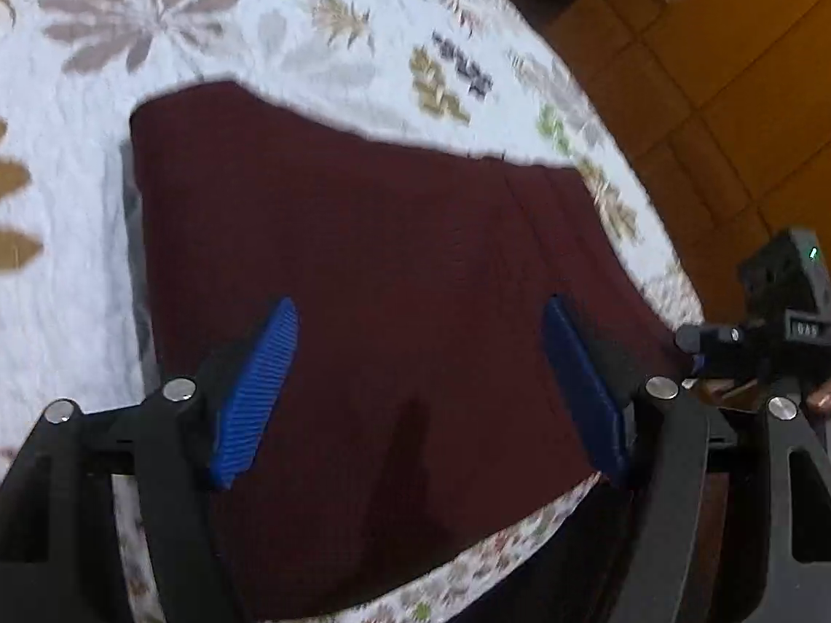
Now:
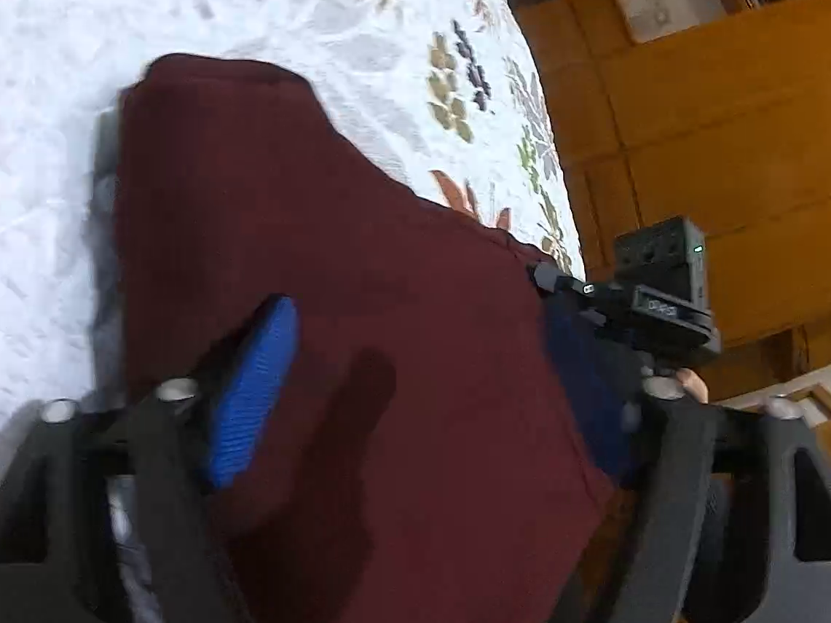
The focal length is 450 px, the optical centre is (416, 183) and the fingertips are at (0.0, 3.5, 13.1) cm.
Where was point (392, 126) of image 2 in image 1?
[376, 122]
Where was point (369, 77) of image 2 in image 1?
[347, 93]
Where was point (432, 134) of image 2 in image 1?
[423, 123]
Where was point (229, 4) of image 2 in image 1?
[217, 70]
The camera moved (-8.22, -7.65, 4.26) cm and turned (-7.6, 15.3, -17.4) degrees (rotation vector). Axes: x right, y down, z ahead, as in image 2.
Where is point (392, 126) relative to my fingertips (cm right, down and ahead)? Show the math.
In image 1: (376, 122)
Lens distortion: small
Without the rotation = (376, 122) rotated by (7.6, -15.3, 17.4) degrees = (280, 26)
Parallax in x = 280 - 392 = -112 px
Pixels from centre = 280 - 416 = -136 px
Depth = (focal length * move right - pixels from centre * move ahead) / parallax = (450 * (-8.22) - (-136) * 4.26) / (-112) = (-3699 - (-579.36)) / (-112) = -3119.64 / (-112) = 27.9 cm
Right of the camera = (x - centre x) * depth / focal length = (392 - 416) * 27.9 / 450 = -1.5 cm
Down from the camera = (y - centre y) * depth / focal length = (126 - 183) * 27.9 / 450 = -3.5 cm
From the fingertips = (right, down, depth) - fingertips = (-1.5, -3.5, 27.9) - (0.0, 3.5, 13.1) = (-1.5, -7.0, 14.8) cm
Between the fingers? no
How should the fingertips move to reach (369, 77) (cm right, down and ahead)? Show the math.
In image 1: (347, 93)
Lens distortion: small
Without the rotation = (347, 93) rotated by (7.6, -15.3, 17.4) degrees = (256, -18)
Parallax in x = 256 - 369 = -113 px
Pixels from centre = 256 - 416 = -160 px
Depth = (focal length * move right - pixels from centre * move ahead) / parallax = (450 * (-8.22) - (-160) * 4.26) / (-113) = (-3699 - (-681.6)) / (-113) = -3017.4 / (-113) = 26.7 cm
Right of the camera ~ -2.9 cm
Down from the camera ~ -6.4 cm
From the fingertips = (right, down, depth) - fingertips = (-2.9, -6.4, 26.7) - (0.0, 3.5, 13.1) = (-2.9, -9.9, 13.6) cm
Between the fingers? no
